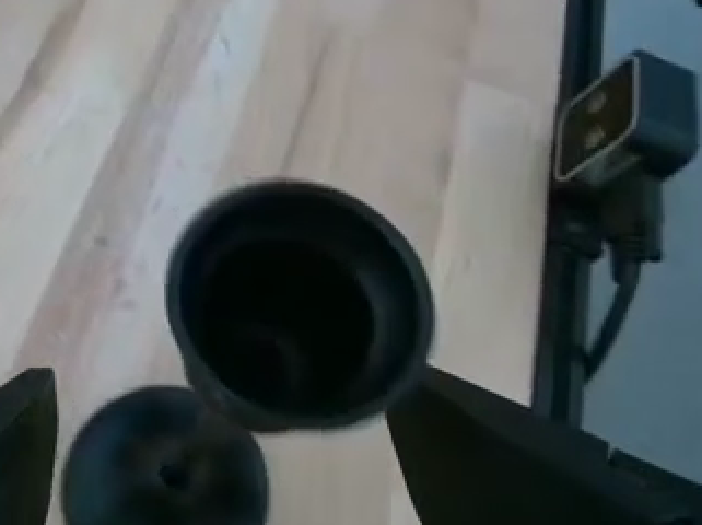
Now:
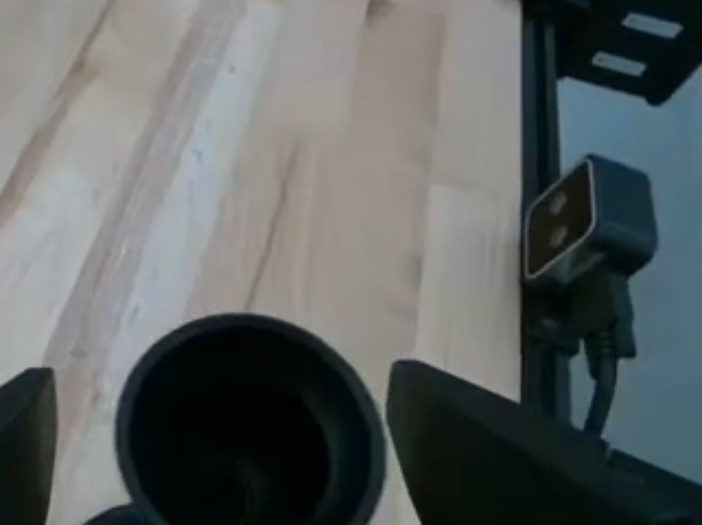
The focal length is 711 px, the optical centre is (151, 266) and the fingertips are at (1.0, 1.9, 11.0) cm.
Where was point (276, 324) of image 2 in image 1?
[322, 190]
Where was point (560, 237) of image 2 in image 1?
[596, 138]
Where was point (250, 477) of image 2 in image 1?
[287, 353]
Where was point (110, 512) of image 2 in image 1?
[128, 397]
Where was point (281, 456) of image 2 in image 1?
[320, 325]
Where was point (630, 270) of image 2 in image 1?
[666, 172]
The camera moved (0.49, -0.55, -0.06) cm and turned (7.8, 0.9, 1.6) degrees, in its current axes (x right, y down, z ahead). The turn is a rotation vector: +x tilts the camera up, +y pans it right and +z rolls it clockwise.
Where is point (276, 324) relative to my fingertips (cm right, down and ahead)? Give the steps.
Same point in image 1: (322, 190)
Lens distortion: small
Without the rotation = (322, 190) rotated by (-7.8, -0.9, -1.6) degrees = (308, 283)
Shift in y = 283 - 324 = -41 px
Pixels from centre = 283 - 266 = 17 px
Depth = (focal length * move down - pixels from centre * move ahead) / shift = (711 * (-0.55) - 17 * (-0.06)) / (-41) = (-391.05 - (-1.02)) / (-41) = -390.03 / (-41) = 9.5 cm
Right of the camera = (x - centre x) * depth / focal length = (276 - 151) * 9.5 / 711 = 1.7 cm
Down from the camera = (y - centre y) * depth / focal length = (324 - 266) * 9.5 / 711 = 0.8 cm
From the fingertips = (right, down, depth) - fingertips = (1.7, 0.8, 9.5) - (1.0, 1.9, 11.0) = (0.7, -1.1, -1.5) cm
Is that point where the fingertips would close? maybe
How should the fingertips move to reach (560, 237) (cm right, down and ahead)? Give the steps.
Same point in image 1: (596, 138)
Lens distortion: small, but the point shifts too little to triangulate reliably
Estimated depth: about 28.7 cm
Right of the camera: about 16.7 cm
Down from the camera: about -1.2 cm
From the fingertips = (right, down, depth) - fingertips = (16.7, -1.2, 28.7) - (1.0, 1.9, 11.0) = (15.7, -3.1, 17.7) cm
Is that point where the fingertips would close? no
